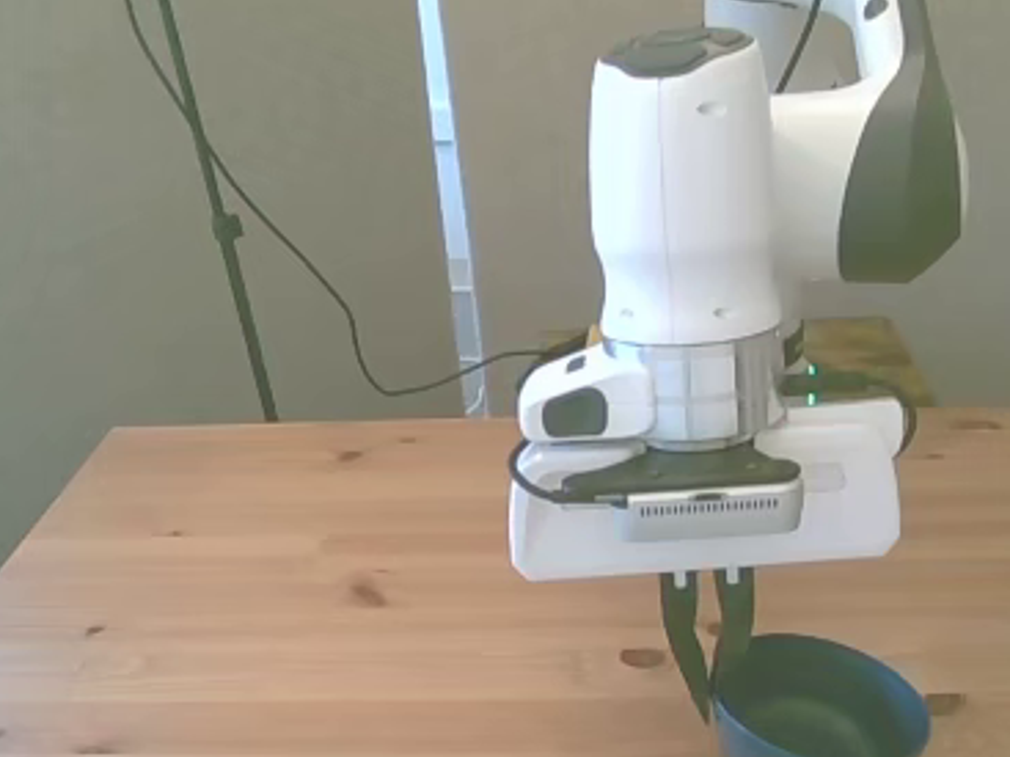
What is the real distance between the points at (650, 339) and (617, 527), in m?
0.10
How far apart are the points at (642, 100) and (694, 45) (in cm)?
3.1
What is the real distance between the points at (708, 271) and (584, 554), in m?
0.16
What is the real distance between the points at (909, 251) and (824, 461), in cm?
11.0
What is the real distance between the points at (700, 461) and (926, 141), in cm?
18.2
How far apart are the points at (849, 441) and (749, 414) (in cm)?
5.7
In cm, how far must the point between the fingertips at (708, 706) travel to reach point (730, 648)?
4.5
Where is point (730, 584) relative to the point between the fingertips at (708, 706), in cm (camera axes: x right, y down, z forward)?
0.7, -7.0, -3.9
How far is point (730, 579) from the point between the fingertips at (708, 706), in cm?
8.4
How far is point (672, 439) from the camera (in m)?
0.51
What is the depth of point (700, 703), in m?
0.58
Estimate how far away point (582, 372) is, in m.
0.51
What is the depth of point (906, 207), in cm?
50.8
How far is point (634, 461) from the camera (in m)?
0.53
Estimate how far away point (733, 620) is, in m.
0.56
